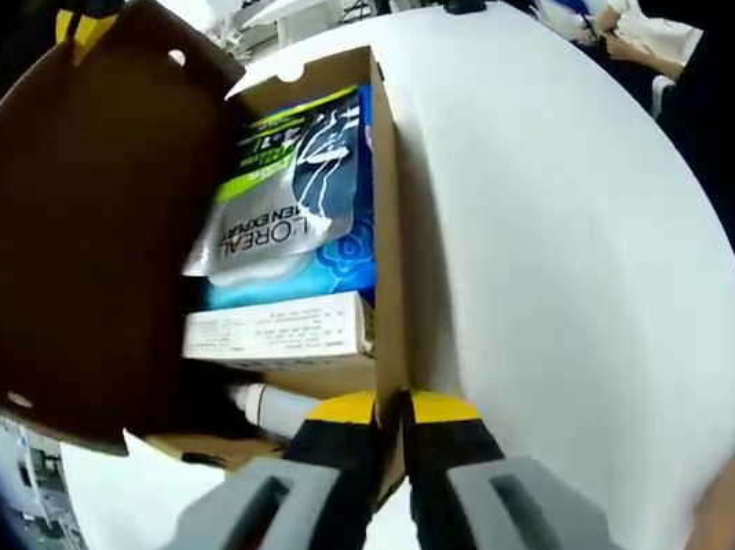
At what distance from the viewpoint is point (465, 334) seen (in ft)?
0.540

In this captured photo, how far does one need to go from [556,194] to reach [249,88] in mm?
291

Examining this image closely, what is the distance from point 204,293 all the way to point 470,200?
0.646ft

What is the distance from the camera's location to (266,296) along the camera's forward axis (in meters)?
0.149

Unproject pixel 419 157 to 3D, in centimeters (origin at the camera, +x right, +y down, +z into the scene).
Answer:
(4.4, -10.1, 23.3)

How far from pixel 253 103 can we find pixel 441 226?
21.9cm

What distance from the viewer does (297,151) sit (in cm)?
18.5

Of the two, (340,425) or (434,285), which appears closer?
(340,425)

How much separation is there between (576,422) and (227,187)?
283 mm

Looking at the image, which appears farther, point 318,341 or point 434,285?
point 434,285

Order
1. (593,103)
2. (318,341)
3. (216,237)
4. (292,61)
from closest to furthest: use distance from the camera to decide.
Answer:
(318,341), (216,237), (593,103), (292,61)

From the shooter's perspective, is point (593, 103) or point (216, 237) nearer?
point (216, 237)

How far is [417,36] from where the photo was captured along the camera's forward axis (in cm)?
36.2

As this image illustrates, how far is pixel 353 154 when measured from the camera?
0.537 ft

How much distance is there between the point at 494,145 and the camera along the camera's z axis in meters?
0.217

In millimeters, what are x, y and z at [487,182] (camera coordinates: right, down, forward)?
(93, -72, 204)

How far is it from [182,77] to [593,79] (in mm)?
467

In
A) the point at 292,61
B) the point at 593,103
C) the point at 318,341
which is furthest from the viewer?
the point at 292,61

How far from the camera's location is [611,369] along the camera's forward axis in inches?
4.88

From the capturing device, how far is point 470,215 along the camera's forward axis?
0.645ft

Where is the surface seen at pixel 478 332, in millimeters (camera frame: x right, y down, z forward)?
(66, 35, 163)

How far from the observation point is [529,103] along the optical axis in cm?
22.9

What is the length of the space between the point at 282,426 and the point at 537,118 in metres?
0.327
